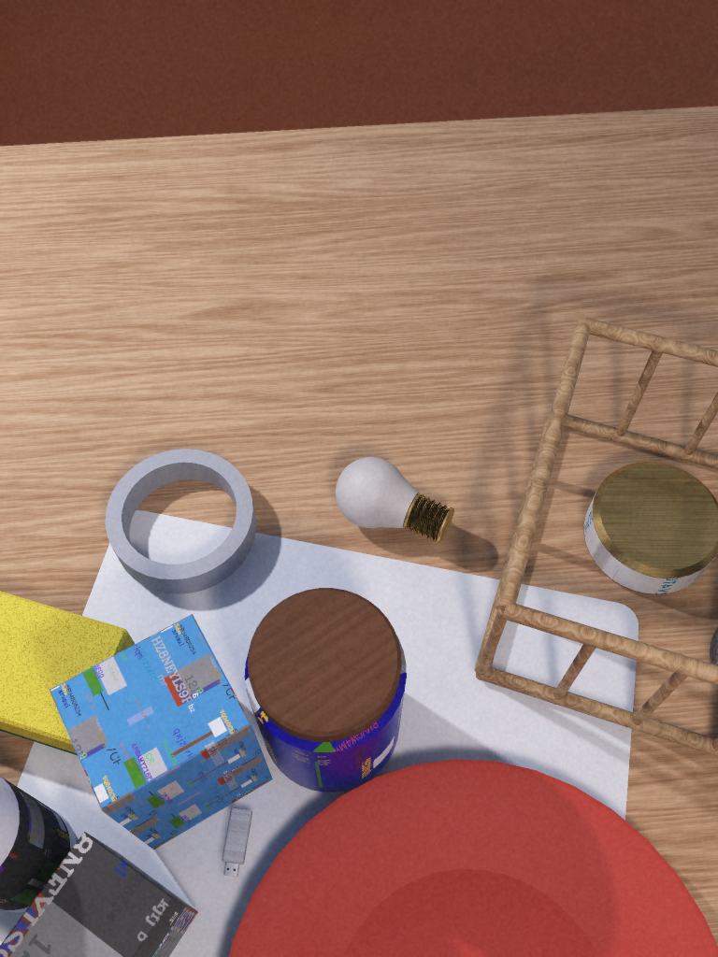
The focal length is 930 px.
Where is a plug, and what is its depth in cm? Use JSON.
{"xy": [236, 840], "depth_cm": 53.3}
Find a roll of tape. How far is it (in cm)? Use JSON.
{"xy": [159, 477], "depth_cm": 64.4}
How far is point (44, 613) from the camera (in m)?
0.567
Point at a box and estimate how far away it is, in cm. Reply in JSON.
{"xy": [162, 734], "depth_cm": 44.5}
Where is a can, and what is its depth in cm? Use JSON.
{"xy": [653, 527], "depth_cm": 60.0}
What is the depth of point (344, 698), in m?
0.454
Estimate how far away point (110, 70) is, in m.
2.098
